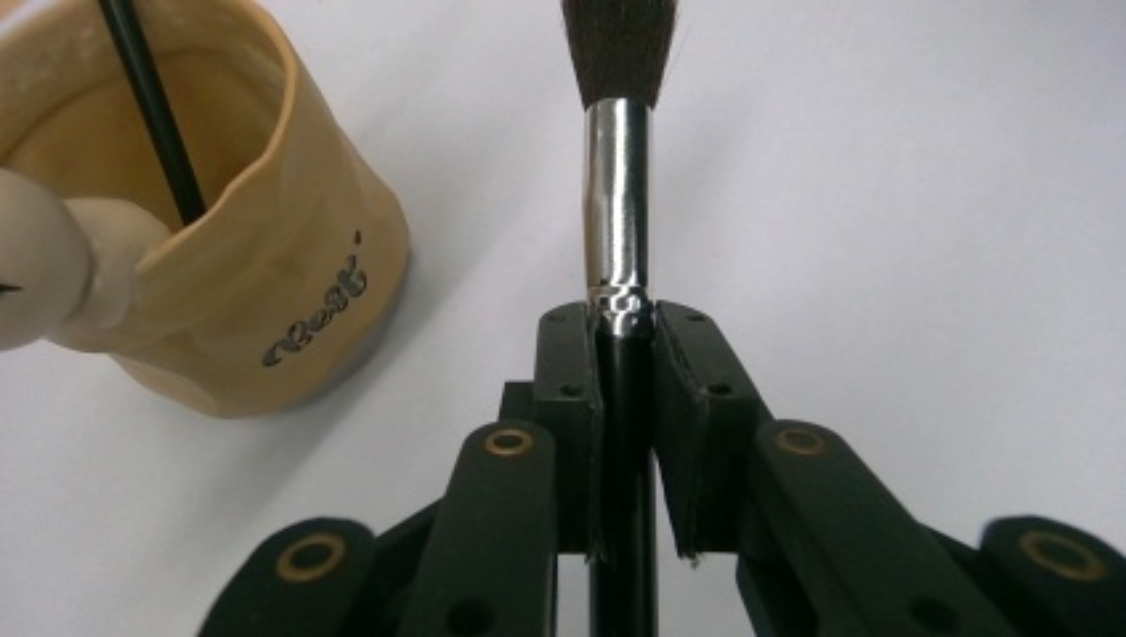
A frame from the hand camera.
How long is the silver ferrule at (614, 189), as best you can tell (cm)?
I make the silver ferrule at (614, 189) about 3.8 cm.

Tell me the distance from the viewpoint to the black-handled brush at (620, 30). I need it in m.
The camera is 0.093 m from the black-handled brush at (620, 30).

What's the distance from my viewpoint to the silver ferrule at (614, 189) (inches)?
That's 3.5 in.

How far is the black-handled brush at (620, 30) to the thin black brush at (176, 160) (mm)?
I'd say 105 mm.

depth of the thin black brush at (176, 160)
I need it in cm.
Depth: 13.0 cm.

